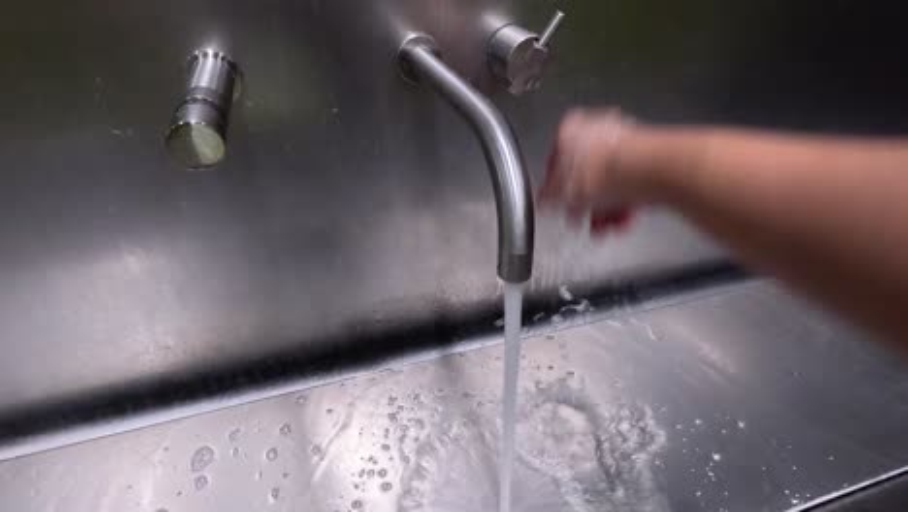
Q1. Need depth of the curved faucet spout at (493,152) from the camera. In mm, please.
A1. 627 mm.

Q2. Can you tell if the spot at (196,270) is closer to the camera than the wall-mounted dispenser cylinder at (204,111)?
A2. No.

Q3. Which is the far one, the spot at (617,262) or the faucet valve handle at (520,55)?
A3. The spot at (617,262).

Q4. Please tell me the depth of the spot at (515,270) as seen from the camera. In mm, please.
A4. 610 mm.

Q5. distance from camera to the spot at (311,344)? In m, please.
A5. 0.924 m.

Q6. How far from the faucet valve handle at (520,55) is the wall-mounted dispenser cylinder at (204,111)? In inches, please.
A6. 10.7 in.

